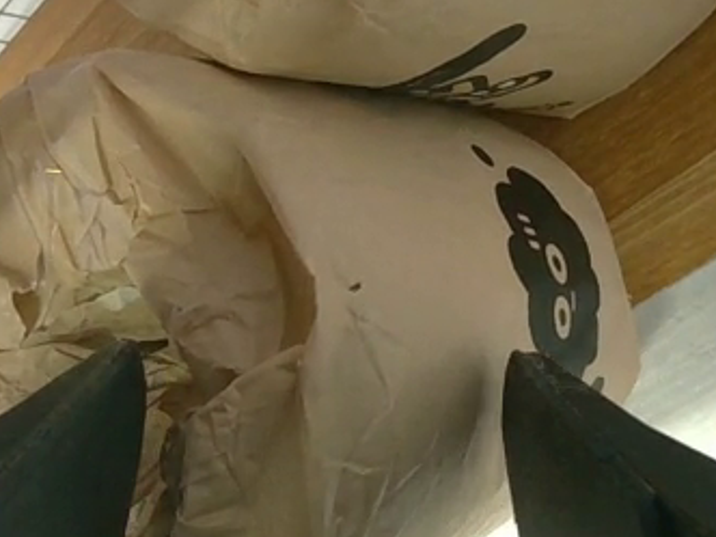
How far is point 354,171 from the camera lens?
141 millimetres

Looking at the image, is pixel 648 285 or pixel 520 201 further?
pixel 648 285

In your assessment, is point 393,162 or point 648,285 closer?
point 393,162

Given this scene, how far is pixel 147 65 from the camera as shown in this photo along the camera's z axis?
14.1 cm

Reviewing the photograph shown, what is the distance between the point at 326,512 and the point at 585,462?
32mm

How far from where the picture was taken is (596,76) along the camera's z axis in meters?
0.190

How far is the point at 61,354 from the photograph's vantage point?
158mm

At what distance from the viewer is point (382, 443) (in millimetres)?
123

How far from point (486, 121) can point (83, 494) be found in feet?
0.383

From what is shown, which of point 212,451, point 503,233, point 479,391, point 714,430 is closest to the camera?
point 212,451

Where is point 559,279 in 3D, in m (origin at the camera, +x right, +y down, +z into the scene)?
(0.038, 0.002, 0.176)

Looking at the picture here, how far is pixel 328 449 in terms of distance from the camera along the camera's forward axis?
11.6 cm

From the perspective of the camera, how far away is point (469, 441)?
0.140 metres

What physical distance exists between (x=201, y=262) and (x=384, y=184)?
0.103 ft

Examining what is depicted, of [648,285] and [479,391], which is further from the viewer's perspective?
[648,285]

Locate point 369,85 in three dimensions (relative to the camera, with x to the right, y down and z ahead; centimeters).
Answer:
(0.2, -3.0, 15.0)

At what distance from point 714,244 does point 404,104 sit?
3.35 inches

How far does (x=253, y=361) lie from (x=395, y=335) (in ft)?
0.064

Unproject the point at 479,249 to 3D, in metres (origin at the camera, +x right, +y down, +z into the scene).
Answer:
(0.020, -0.003, 0.155)

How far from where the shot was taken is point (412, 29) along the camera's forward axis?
131 millimetres

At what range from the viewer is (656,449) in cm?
10.1

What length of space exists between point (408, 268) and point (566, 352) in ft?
0.166

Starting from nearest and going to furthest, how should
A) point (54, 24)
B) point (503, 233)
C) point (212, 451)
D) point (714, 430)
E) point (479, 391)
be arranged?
point (212, 451), point (479, 391), point (503, 233), point (714, 430), point (54, 24)
